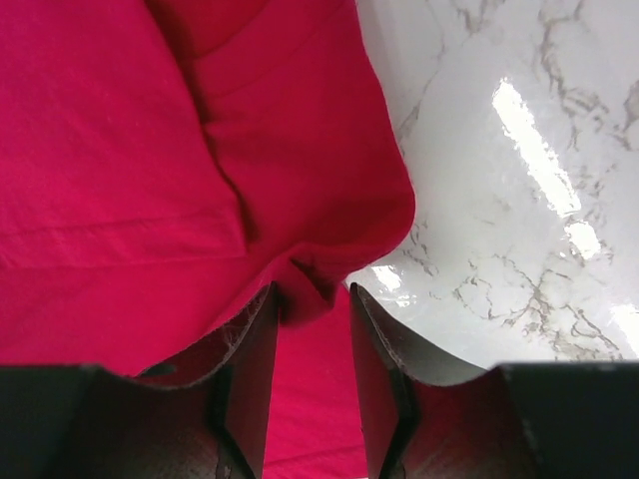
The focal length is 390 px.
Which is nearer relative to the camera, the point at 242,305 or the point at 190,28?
the point at 190,28

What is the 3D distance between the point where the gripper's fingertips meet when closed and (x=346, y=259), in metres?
0.019

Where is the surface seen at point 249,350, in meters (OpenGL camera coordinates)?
(-0.016, -0.025, -0.090)

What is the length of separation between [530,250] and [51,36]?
197 millimetres

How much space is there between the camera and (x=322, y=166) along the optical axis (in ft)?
0.472

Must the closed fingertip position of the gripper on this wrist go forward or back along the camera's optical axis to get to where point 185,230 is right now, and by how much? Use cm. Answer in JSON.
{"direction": "forward", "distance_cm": 2.2}

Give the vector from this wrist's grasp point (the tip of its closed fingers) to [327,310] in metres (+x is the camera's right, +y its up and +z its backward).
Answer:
(0.006, -0.008, -0.013)

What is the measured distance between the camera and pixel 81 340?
0.238 metres

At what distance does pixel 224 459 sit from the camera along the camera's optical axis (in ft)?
0.228

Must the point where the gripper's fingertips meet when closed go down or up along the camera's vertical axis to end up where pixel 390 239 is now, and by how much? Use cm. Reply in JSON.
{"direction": "up", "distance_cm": 2.1}

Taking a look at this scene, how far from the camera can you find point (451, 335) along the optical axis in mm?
165

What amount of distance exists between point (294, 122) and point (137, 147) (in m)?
0.068

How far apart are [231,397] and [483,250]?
10.9 cm

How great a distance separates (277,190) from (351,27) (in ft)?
0.206

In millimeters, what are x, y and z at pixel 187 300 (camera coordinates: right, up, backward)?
(-66, -31, -197)

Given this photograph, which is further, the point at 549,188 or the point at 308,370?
the point at 308,370

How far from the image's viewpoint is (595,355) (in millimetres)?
150

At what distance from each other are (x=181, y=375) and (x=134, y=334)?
0.574ft

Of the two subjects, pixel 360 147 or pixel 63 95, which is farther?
pixel 63 95

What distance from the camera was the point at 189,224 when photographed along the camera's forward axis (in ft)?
0.555

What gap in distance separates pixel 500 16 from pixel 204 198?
0.121 m

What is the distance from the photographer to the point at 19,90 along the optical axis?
0.538ft

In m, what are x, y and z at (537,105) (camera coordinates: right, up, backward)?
(0.068, 0.042, -0.120)

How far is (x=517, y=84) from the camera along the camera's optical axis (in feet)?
0.389

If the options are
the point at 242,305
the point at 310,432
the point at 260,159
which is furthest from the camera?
the point at 310,432

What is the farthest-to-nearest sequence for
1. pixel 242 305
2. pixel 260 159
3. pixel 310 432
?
pixel 310 432, pixel 242 305, pixel 260 159

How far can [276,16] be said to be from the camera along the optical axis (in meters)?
0.123
